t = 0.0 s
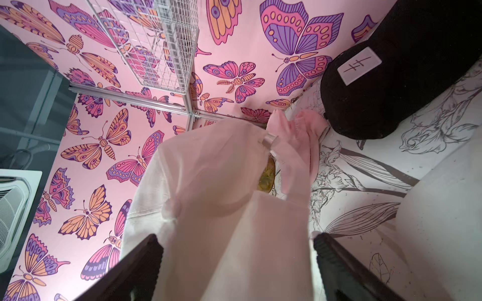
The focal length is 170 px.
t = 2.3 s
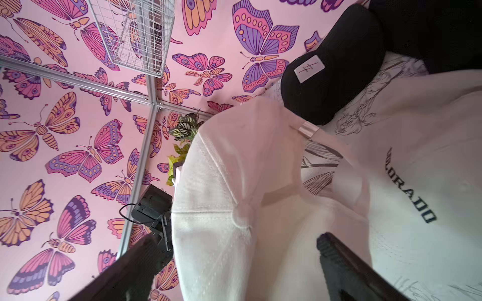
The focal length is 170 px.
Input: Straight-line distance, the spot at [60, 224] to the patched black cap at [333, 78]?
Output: 980mm.
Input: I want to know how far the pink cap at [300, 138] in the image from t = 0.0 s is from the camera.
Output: 413mm.
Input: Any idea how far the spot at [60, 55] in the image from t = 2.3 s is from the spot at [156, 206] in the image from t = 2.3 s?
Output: 661mm.
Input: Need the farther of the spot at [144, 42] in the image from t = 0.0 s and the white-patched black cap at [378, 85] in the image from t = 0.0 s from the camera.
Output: The spot at [144, 42] in the image from t = 0.0 s.
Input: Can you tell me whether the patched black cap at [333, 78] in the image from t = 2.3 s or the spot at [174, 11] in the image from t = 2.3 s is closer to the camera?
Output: The patched black cap at [333, 78] in the image from t = 2.3 s.
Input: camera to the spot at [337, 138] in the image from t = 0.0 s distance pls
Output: 361mm.
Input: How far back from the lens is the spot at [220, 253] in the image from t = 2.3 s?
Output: 109mm.
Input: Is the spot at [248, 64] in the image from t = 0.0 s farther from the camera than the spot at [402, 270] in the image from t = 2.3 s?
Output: Yep.
